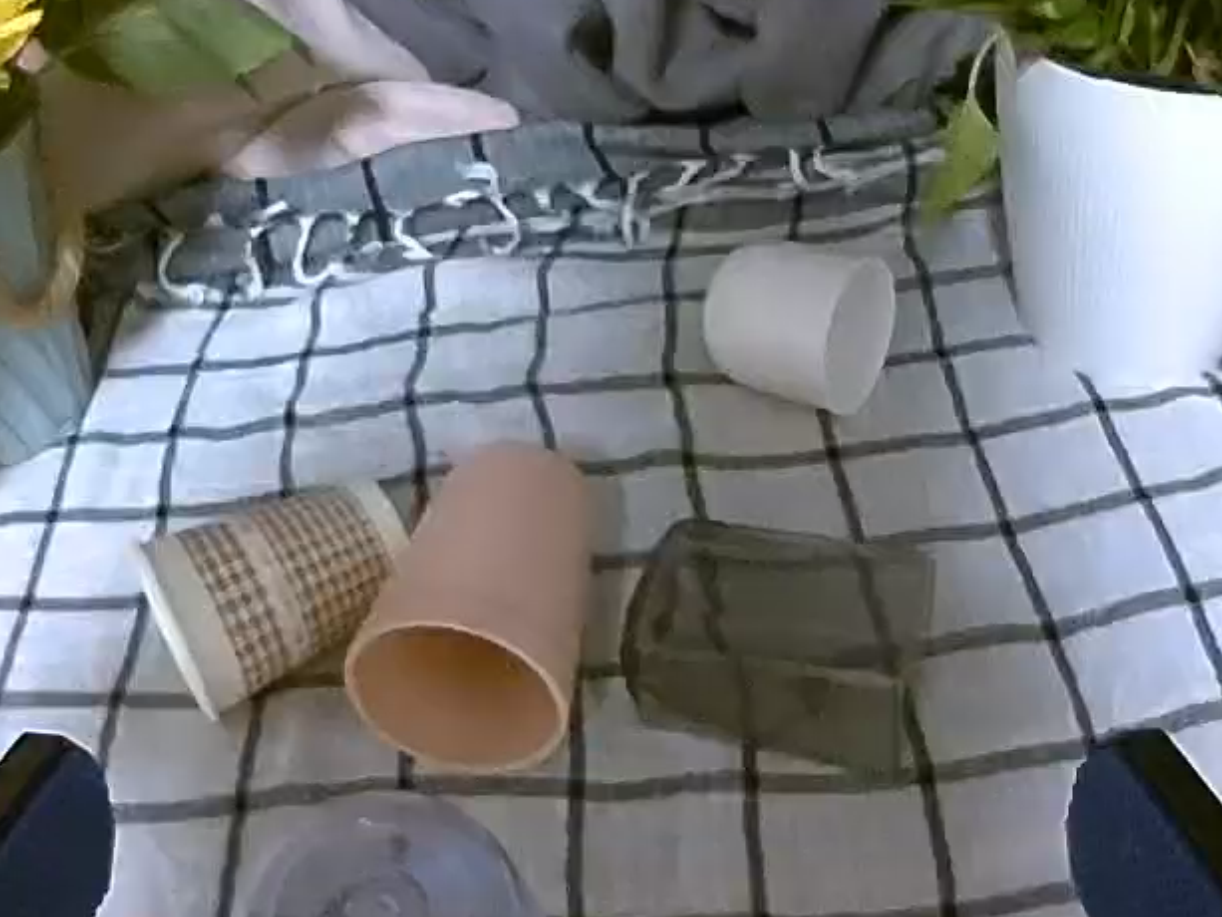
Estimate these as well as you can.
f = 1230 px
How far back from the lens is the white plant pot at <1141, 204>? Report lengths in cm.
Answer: 44.0
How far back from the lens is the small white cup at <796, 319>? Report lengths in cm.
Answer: 49.0
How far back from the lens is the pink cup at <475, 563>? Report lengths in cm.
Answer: 39.8
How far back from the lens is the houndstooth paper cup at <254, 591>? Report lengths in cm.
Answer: 41.5
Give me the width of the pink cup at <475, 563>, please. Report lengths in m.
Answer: 0.065
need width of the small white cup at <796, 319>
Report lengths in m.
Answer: 0.083
